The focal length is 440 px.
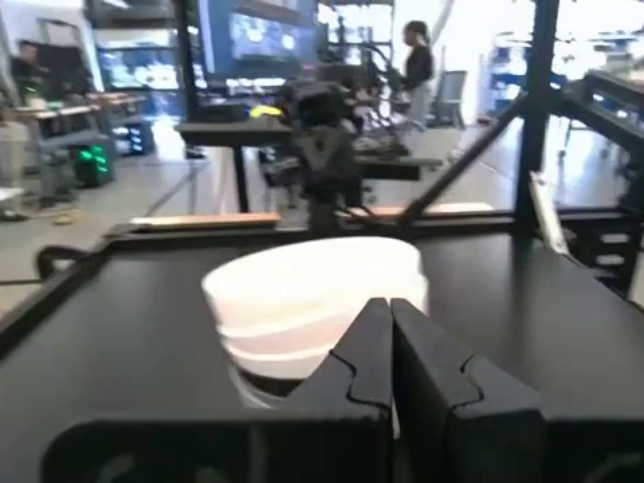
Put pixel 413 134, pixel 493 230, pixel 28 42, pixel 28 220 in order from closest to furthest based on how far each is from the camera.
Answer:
pixel 493 230
pixel 413 134
pixel 28 220
pixel 28 42

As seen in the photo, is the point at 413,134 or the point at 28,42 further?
the point at 28,42

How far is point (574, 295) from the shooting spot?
52.9 centimetres

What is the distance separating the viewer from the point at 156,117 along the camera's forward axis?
5.48m

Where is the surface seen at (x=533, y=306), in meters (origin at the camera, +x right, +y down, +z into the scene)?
(0.257, 0.079, 0.511)

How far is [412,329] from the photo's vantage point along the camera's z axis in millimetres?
85

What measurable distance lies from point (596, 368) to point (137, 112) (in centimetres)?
580.4

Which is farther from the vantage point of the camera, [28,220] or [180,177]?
[180,177]

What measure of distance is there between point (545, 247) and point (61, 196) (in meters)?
4.68

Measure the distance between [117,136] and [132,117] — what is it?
0.939ft

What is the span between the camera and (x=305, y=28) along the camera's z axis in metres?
1.53

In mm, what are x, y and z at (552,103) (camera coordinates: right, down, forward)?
(375, -224, 683)

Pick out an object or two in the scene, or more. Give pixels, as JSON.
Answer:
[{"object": "person", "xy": [417, 66]}]

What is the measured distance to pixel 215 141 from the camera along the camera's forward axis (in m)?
1.28

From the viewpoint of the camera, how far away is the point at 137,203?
4.07m

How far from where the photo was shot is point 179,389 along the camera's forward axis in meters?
0.41

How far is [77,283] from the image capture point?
630 mm

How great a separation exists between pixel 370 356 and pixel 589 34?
4352 millimetres
